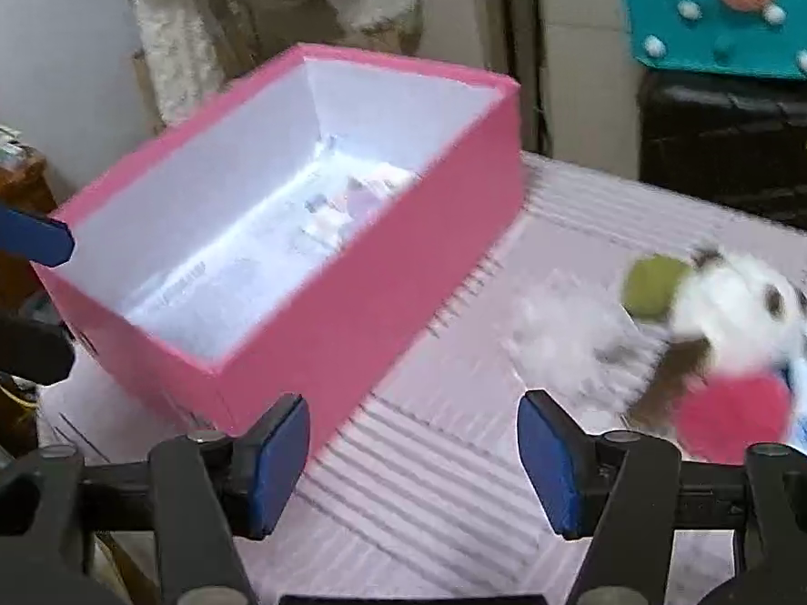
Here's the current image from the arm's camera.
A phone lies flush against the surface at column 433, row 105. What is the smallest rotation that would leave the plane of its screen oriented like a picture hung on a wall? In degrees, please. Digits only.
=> 4
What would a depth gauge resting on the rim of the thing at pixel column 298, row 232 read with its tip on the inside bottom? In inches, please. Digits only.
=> 4.0
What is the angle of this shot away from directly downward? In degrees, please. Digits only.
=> 47
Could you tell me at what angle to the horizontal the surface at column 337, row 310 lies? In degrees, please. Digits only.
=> 89
